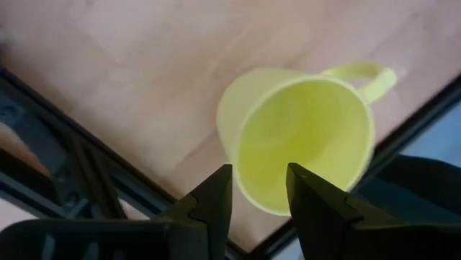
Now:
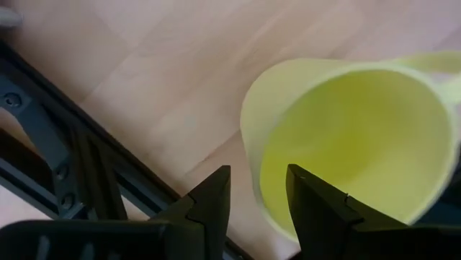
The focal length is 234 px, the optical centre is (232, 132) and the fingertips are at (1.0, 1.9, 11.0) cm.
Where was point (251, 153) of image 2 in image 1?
[229, 150]
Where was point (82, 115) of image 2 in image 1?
[72, 123]
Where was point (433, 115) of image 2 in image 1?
[359, 113]
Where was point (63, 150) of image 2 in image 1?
[61, 154]
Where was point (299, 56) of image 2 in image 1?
[262, 66]
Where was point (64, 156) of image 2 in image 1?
[62, 159]
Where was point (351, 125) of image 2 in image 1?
[306, 121]
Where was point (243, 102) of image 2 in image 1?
[217, 107]
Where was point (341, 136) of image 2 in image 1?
[299, 131]
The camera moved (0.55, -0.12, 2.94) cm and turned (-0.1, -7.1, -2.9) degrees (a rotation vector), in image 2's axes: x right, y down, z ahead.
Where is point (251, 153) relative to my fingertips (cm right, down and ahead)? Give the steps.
Match in image 1: (229, 150)
Lens distortion: small
With the camera's turn undone = (229, 150) rotated by (0.1, 7.1, 2.9) degrees = (257, 150)
Shift in x = 257 − 251 = 6 px, too small to triangulate
Depth ≈ 9.5 cm
Right of the camera = (x − centre x) × depth / focal length = (251 − 232) × 9.5 / 234 = 0.8 cm
Down from the camera = (y − centre y) × depth / focal length = (153 − 132) × 9.5 / 234 = 0.9 cm
Offset = (right, down, depth) − fingertips = (0.8, 0.9, 9.5) − (1.0, 1.9, 11.0) = (-0.2, -1.0, -1.5) cm
Between the fingers? maybe
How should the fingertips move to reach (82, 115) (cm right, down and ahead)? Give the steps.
Match in image 1: (72, 123)
Lens distortion: small
With the camera's turn undone = (72, 123) rotated by (0.1, 7.1, 2.9) degrees = (112, 116)
Shift in x = 112 − 82 = 30 px
Pixels from centre = 112 − 232 = -120 px
Depth = (focal length × move right − pixels from centre × move ahead) / shift = (234 × 0.55 − (-120) × 2.94) / 30 = (128.7 − (-352.8)) / 30 = 481.5 / 30 = 16.1 cm
Right of the camera = (x − centre x) × depth / focal length = (82 − 232) × 16.1 / 234 = -10.3 cm
Down from the camera = (y − centre y) × depth / focal length = (115 − 132) × 16.1 / 234 = -1.2 cm
Offset = (right, down, depth) − fingertips = (-10.3, -1.2, 16.1) − (1.0, 1.9, 11.0) = (-11.3, -3.1, 5.1) cm
Between the fingers? no
